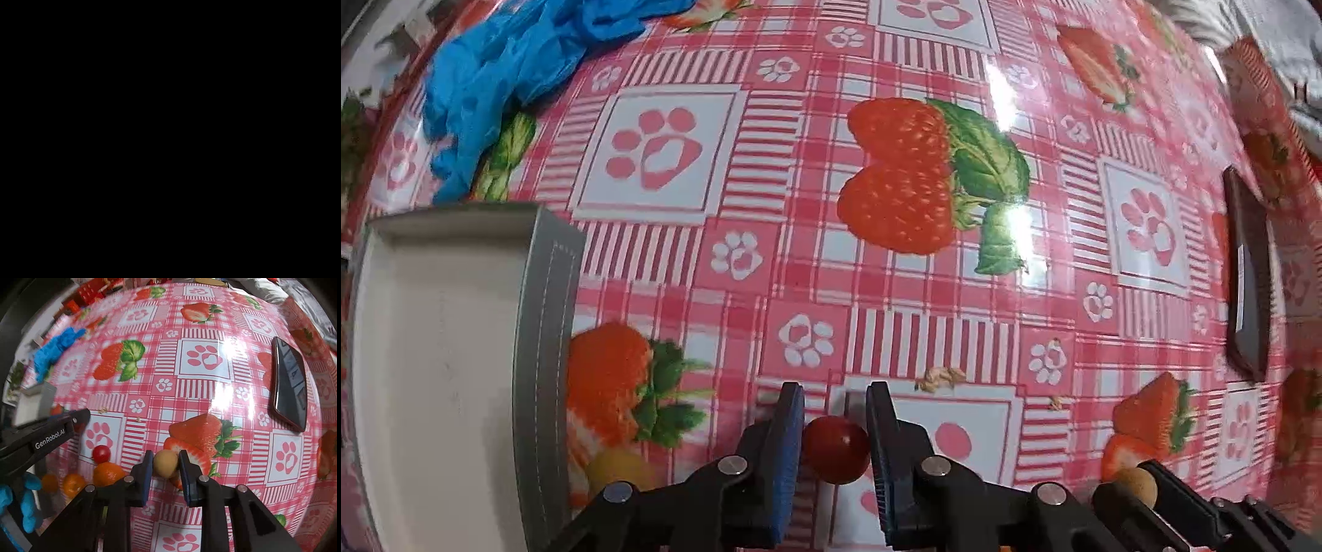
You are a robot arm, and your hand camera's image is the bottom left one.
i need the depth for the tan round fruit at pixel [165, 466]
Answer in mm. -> 108 mm.
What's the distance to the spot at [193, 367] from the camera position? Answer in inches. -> 6.0 in.
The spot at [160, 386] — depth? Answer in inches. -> 6.1 in.
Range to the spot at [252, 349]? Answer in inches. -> 5.6 in.
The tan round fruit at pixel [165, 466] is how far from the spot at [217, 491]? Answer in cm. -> 5.5 cm.
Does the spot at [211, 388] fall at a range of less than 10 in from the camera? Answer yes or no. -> Yes.
